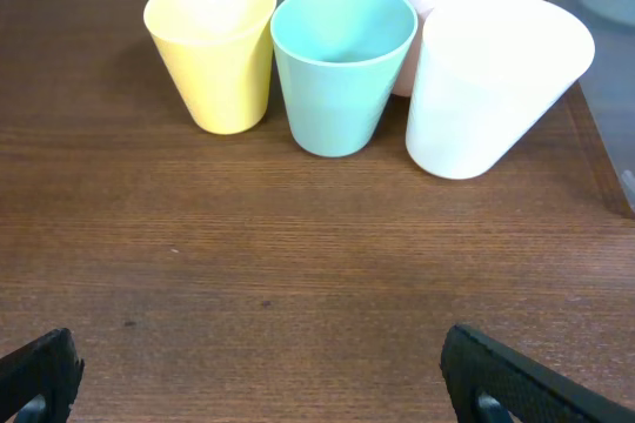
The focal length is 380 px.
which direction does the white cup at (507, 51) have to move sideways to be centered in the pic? Left.
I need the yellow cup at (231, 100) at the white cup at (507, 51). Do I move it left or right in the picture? Right.
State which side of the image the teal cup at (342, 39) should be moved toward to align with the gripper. Left.
